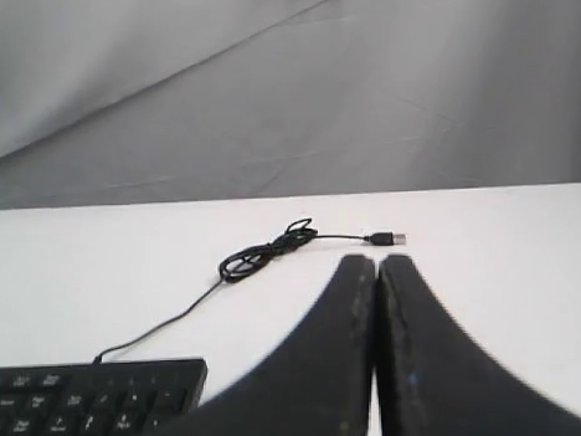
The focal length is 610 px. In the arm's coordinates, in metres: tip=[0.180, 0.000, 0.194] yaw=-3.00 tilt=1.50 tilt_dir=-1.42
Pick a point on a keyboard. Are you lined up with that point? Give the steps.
Keyboard: at (47, 422)
Going straight down, the gripper lands: below the image
Gap right in the image ≈ -0.196 m
Gap up in the image ≈ 0.167 m
Image right, in the arm's axes = (cos(yaw), sin(yaw)) = (cos(-3.00), sin(-3.00)) = (-0.990, -0.141)
Image up, in the arm's axes = (-sin(yaw), cos(yaw)) = (0.141, -0.990)
Move = gap right × image right + gap up × image up = -0.196 × (-0.990, -0.141) + 0.167 × (0.141, -0.990) = (0.218, -0.138) m
Goal = tip + move = (0.180, 0.000) + (0.218, -0.138) = (0.398, -0.138) m
Length of the move = √(0.218² + (-0.138)²) = 0.258 m
Lined up (within 0.02 m)? 0.258 ≥ 0.02, so no
